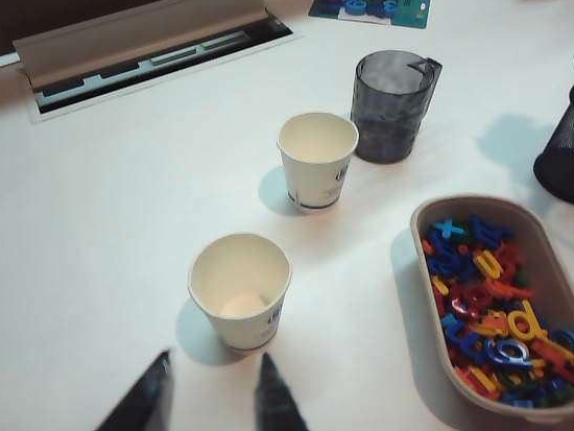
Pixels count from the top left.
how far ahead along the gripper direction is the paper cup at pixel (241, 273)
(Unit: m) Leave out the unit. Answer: 0.244
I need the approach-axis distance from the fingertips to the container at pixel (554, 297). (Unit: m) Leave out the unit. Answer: 0.221
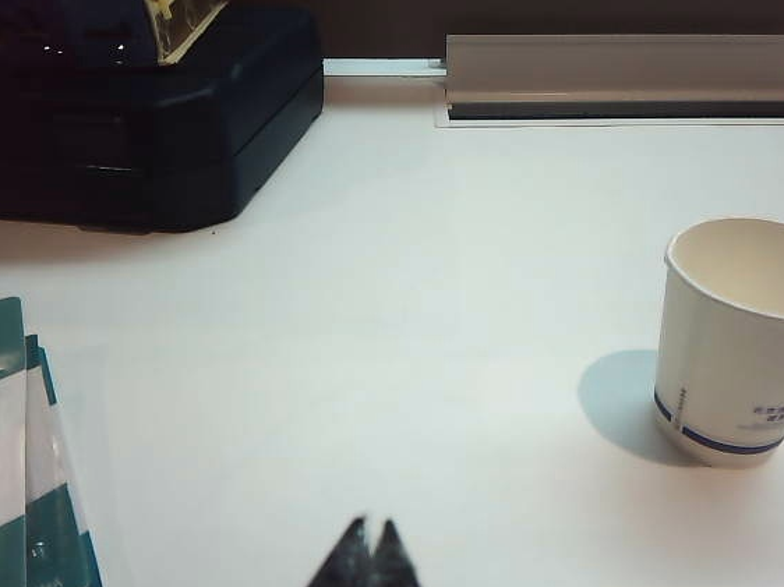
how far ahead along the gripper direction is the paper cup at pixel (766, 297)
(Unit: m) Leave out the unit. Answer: 0.177
